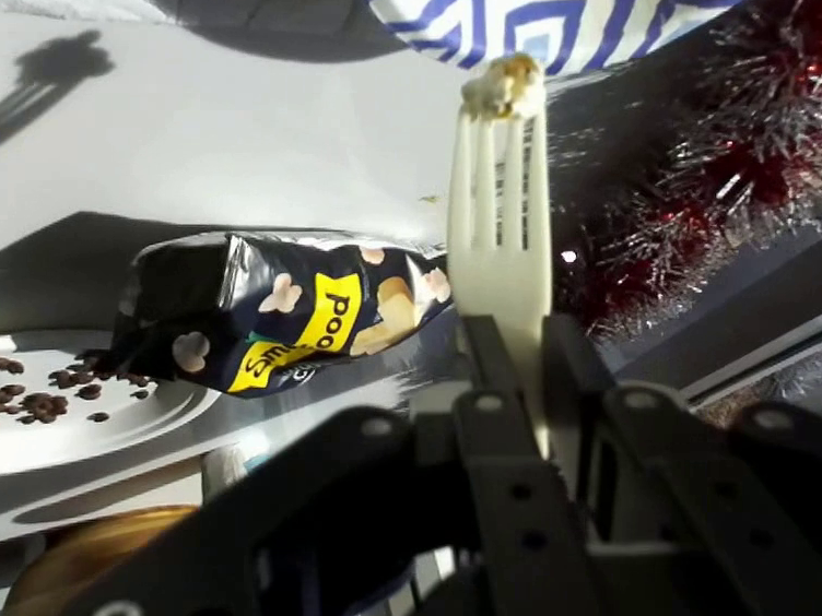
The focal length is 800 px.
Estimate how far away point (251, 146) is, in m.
0.31
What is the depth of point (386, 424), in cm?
11.7
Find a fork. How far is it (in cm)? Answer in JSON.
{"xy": [498, 240], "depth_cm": 17.7}
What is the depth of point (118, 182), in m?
0.30
